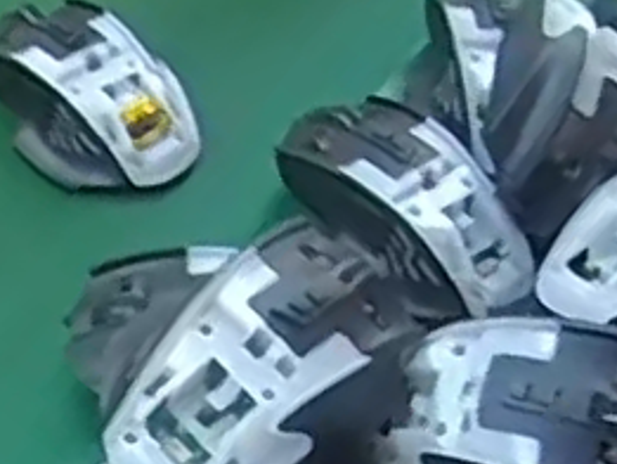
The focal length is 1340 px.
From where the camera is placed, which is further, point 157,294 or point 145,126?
point 145,126

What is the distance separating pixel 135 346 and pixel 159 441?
3.3cm

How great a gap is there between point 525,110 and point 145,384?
20.1 centimetres

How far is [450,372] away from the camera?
446 millimetres

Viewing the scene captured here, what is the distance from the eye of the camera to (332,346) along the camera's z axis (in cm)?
42.3

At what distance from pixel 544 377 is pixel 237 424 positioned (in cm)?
9.8

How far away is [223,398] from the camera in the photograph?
41.2 centimetres

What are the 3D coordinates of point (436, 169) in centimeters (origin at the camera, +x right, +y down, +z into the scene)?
(5.0, -2.5, 53.1)

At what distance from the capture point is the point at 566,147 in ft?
1.726

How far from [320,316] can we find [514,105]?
154 millimetres

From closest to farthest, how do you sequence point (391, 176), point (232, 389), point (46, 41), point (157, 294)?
point (232, 389), point (157, 294), point (391, 176), point (46, 41)

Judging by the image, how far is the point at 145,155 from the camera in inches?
22.09

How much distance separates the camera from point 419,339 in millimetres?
455

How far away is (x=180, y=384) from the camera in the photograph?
0.414 m

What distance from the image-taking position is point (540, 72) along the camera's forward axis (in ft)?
1.730

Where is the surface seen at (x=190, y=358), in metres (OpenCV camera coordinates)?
(-0.036, 0.039, 0.413)

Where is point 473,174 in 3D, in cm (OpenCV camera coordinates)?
(6.6, -2.3, 53.3)

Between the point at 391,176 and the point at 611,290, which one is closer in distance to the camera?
the point at 611,290

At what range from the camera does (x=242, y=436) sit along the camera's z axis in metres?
0.411

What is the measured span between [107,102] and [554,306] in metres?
0.205

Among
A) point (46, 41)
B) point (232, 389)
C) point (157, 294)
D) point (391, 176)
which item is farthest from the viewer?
point (46, 41)

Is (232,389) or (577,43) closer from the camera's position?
(232,389)
